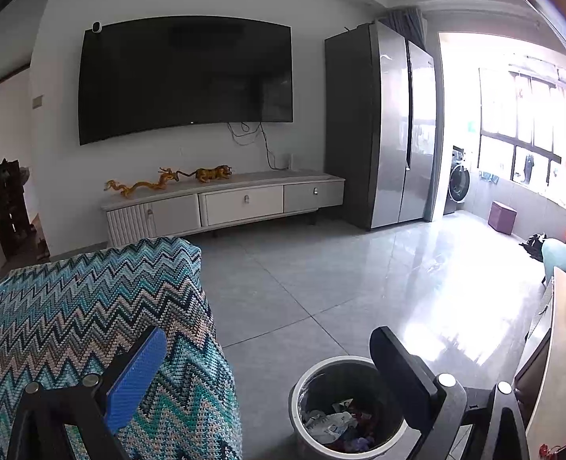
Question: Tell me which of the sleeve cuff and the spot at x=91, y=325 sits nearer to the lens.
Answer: no sleeve cuff in view

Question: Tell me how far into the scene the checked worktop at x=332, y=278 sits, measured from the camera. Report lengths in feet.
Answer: not found

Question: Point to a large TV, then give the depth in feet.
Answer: x=185, y=74, 4.3 ft

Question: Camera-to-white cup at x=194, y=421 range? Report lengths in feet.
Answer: can't see any white cup

